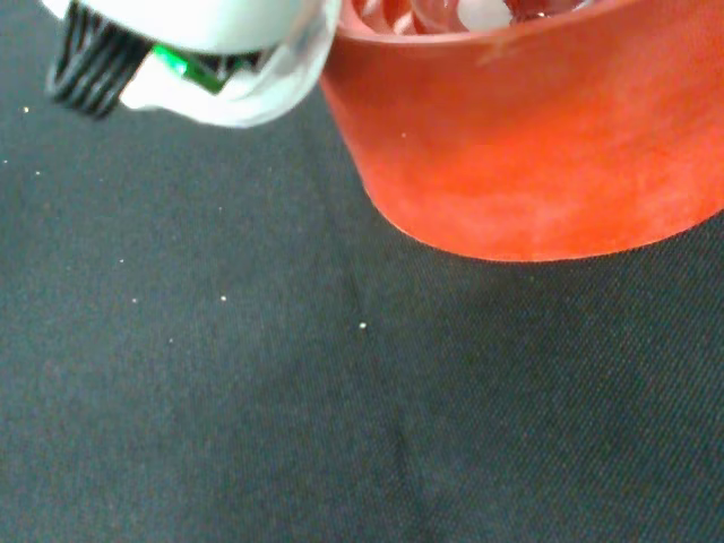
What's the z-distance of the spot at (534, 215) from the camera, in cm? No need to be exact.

It's 12 cm away.

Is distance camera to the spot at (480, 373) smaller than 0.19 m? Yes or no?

Yes

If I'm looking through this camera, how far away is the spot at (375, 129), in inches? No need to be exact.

The depth is 5 in.

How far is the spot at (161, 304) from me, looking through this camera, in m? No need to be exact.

0.16 m or so.

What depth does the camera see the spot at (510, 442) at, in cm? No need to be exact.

It's roughly 11 cm from the lens.

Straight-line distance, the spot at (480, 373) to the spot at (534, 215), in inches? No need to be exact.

It comes to 1 in.

